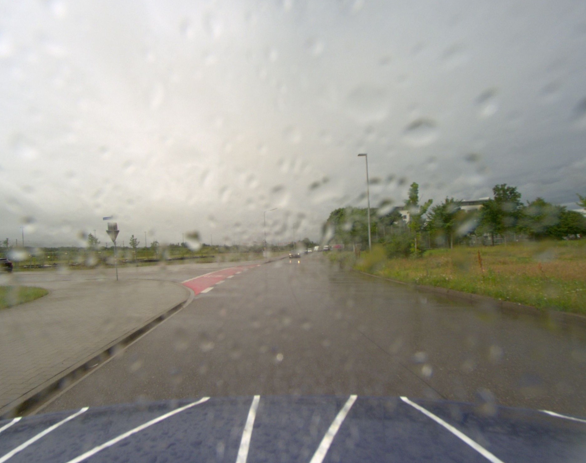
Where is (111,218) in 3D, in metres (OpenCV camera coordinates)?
(-10.79, -0.76, 15.73)

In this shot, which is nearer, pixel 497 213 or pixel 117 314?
pixel 117 314

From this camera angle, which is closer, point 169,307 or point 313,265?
point 169,307

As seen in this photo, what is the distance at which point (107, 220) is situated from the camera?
15.9 metres

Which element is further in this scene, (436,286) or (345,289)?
(345,289)

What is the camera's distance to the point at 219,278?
16941 millimetres

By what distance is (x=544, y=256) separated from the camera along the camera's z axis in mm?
23983

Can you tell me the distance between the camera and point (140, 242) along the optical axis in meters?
59.1

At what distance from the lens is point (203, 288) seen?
12659 millimetres

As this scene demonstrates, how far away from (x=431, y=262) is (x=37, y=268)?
41949 mm

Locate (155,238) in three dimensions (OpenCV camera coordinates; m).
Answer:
(-36.81, 1.75, 72.03)

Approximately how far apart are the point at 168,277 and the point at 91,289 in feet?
19.5

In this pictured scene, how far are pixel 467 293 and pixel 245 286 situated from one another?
8.36 metres

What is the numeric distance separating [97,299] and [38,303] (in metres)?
1.72

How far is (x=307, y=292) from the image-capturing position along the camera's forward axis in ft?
36.7

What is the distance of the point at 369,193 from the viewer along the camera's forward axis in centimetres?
2142

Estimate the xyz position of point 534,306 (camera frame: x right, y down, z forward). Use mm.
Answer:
(5391, 1746, 7168)

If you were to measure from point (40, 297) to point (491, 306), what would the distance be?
1424cm

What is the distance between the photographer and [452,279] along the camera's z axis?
11619mm

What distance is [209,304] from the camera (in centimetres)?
870

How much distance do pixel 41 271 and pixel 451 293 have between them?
35923mm

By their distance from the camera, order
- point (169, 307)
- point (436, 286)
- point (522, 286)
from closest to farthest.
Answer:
point (169, 307), point (522, 286), point (436, 286)

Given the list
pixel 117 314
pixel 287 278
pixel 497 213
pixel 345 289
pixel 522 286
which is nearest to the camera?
pixel 117 314
